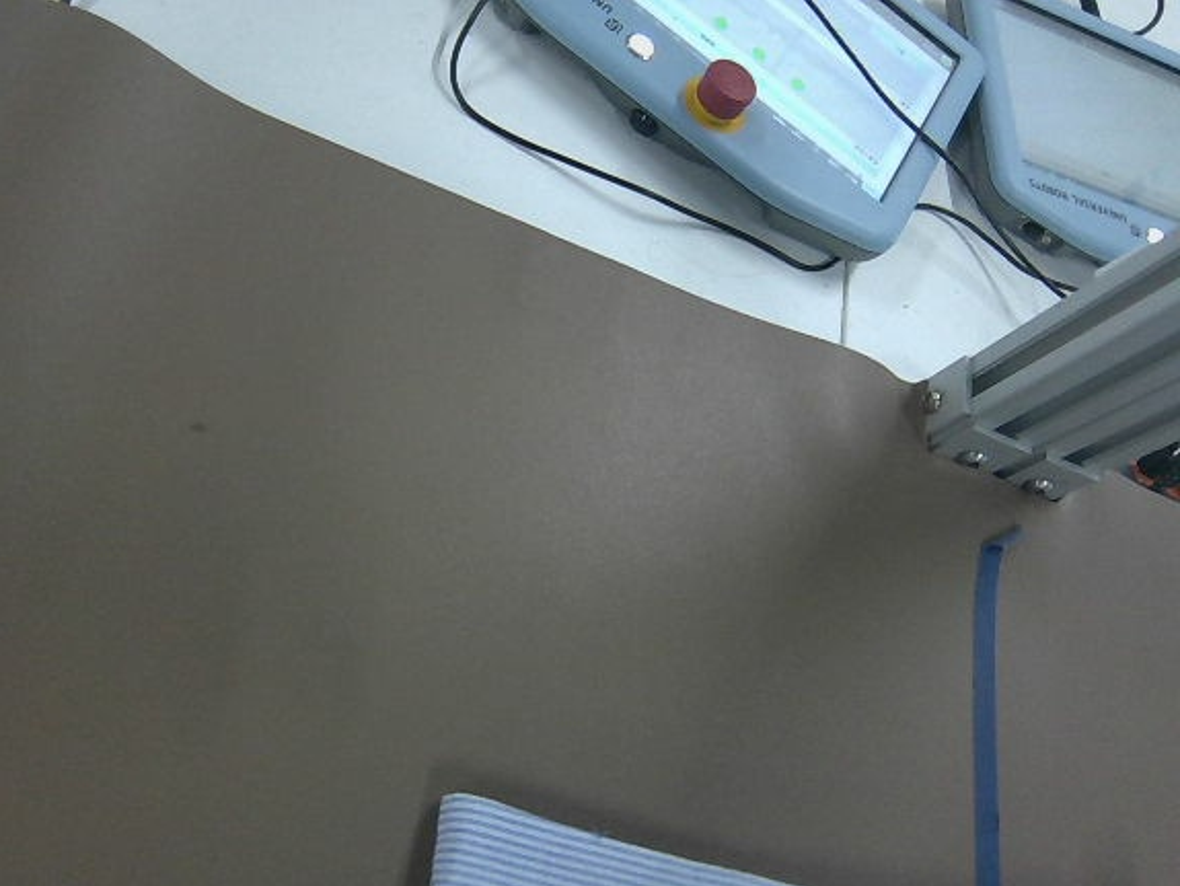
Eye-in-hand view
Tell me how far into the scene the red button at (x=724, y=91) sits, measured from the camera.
48.6 cm
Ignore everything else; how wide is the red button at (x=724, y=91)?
2.6 cm
